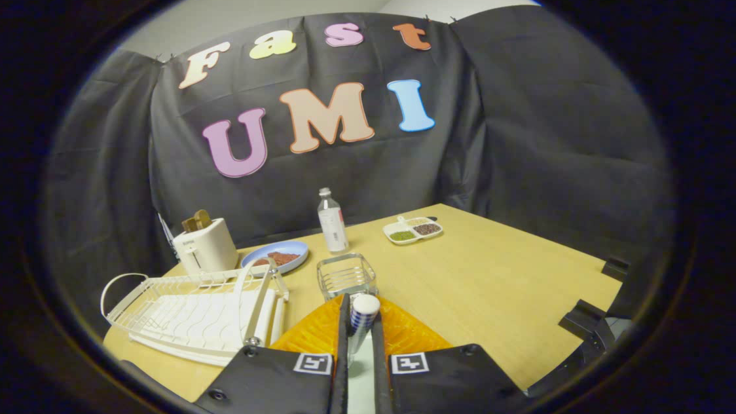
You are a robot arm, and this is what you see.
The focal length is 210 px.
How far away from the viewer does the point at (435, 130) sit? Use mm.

approximately 918 mm

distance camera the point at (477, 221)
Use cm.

approximately 66.1 cm

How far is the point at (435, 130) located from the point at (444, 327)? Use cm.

approximately 93.2 cm

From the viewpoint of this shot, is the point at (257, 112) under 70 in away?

yes

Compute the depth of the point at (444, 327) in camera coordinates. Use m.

approximately 0.244 m

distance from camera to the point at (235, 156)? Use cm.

approximately 77.9 cm

